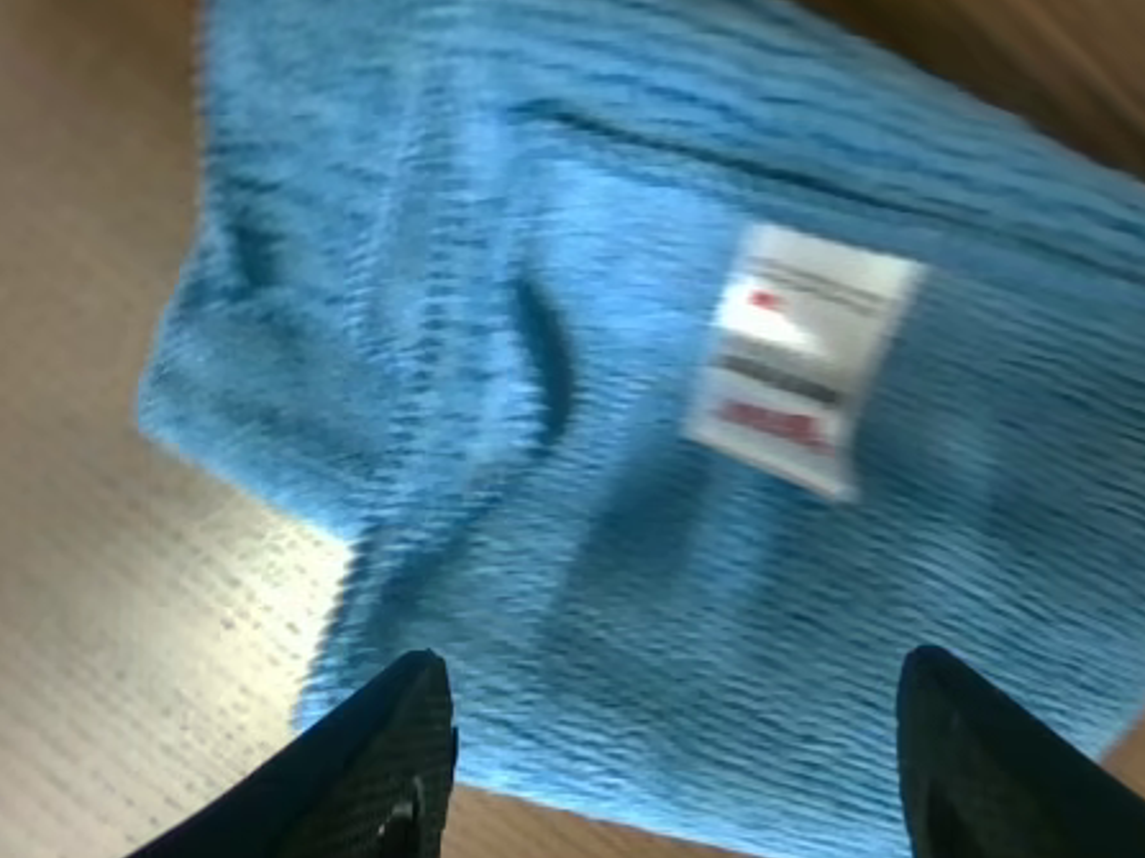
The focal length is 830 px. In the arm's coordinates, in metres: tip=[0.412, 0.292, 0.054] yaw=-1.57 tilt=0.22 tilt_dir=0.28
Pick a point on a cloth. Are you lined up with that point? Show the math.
Cloth: at (690, 656)
Where the gripper would land: (676, 596)
Gap right in the picture ≈ 0.003 m
Gap up in the picture ≈ -0.009 m
Picture right, in the arm's axes = (cos(yaw), sin(yaw)) = (cos(-1.57), sin(-1.57)) = (0.001, -1.000)
Picture up, in the arm's axes = (-sin(yaw), cos(yaw)) = (1.000, 0.001)
Move = gap right * picture right + gap up * picture up = 0.003 * (0.001, -1.000) + (-0.009) * (1.000, 0.001) = (-0.009, -0.003) m
Goal = tip + move = (0.412, 0.292) + (-0.009, -0.003) = (0.403, 0.289) m
Distance to move = sqrt((-0.009)^2 + (-0.003)^2) = 0.009 m
Lined up (within 0.02 m)? 0.009 < 0.02, so yes
